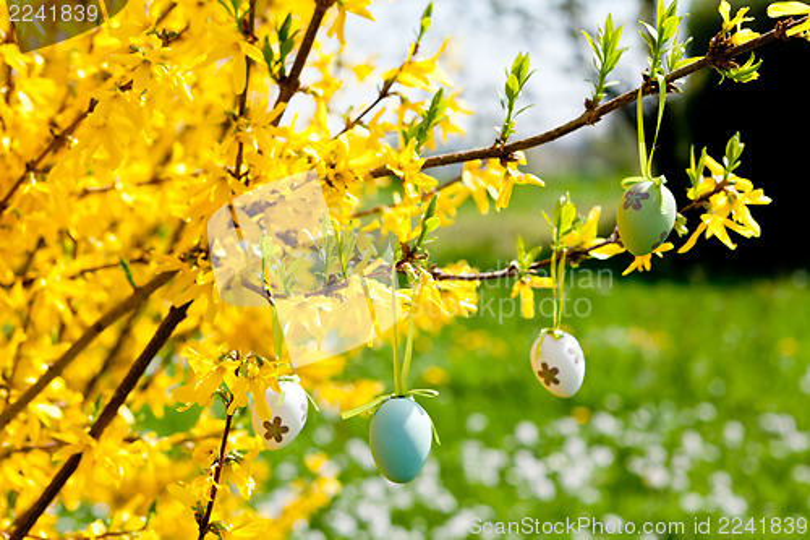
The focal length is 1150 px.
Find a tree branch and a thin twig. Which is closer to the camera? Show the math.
Tree branch: at (605, 107), depth ~ 67.7 cm
Thin twig: at (569, 257), depth ~ 78.5 cm
Comparison: 67.7 < 78.5
Closer: tree branch
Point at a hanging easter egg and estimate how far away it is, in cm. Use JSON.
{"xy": [400, 438], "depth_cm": 68.9}
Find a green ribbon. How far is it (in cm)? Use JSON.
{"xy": [389, 396], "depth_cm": 70.3}
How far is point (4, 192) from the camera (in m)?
0.870
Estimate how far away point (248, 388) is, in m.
0.672
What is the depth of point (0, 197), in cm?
87.0
